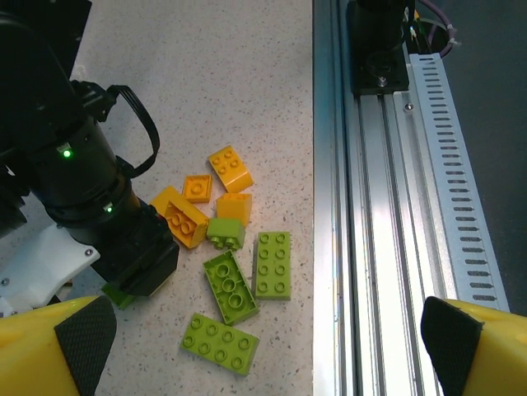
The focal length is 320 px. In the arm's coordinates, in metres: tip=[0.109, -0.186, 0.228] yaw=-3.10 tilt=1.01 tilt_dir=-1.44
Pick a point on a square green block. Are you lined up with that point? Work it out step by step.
Square green block: at (273, 252)
Where the gripper would land, going straight down: (303, 361)
Gap right in the picture ≈ -0.023 m
Gap up in the picture ≈ 0.095 m
Picture right, in the arm's axes = (cos(yaw), sin(yaw)) = (cos(-3.10), sin(-3.10)) = (-0.999, -0.042)
Picture up, in the arm's axes = (-sin(yaw), cos(yaw)) = (0.042, -0.999)
Move = gap right × picture right + gap up × picture up = -0.023 × (-0.999, -0.042) + 0.095 × (0.042, -0.999) = (0.027, -0.094) m
Target = tip + move = (0.109, -0.186) + (0.027, -0.094) = (0.136, -0.280) m
Length of the move = √(0.027² + (-0.094)²) = 0.098 m
Lined up (within 0.02 m)? 0.098 ≥ 0.02, so no
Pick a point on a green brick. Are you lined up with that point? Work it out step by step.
Green brick: at (215, 341)
Where the gripper would land, going straight down: (303, 361)
Gap right in the picture ≈ -0.075 m
Gap up in the picture ≈ 0.014 m
Picture right, in the arm's axes = (cos(yaw), sin(yaw)) = (cos(-3.10), sin(-3.10)) = (-0.999, -0.042)
Picture up, in the arm's axes = (-sin(yaw), cos(yaw)) = (0.042, -0.999)
Move = gap right × picture right + gap up × picture up = -0.075 × (-0.999, -0.042) + 0.014 × (0.042, -0.999) = (0.076, -0.011) m
Target = tip + move = (0.109, -0.186) + (0.076, -0.011) = (0.185, -0.197) m
Length of the move = √(0.076² + (-0.011)²) = 0.077 m
Lined up (within 0.02 m)? 0.077 ≥ 0.02, so no
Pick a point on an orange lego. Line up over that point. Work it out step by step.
Orange lego: at (233, 173)
Where the gripper would land, going straight down: (303, 361)
Gap right in the picture ≈ -0.068 m
Gap up in the picture ≈ 0.191 m
Picture right, in the arm's axes = (cos(yaw), sin(yaw)) = (cos(-3.10), sin(-3.10)) = (-0.999, -0.042)
Picture up, in the arm's axes = (-sin(yaw), cos(yaw)) = (0.042, -0.999)
Move = gap right × picture right + gap up × picture up = -0.068 × (-0.999, -0.042) + 0.191 × (0.042, -0.999) = (0.076, -0.188) m
Target = tip + move = (0.109, -0.186) + (0.076, -0.188) = (0.185, -0.374) m
Length of the move = √(0.076² + (-0.188)²) = 0.203 m
Lined up already (within 0.02 m)? 0.203 ≥ 0.02, so no
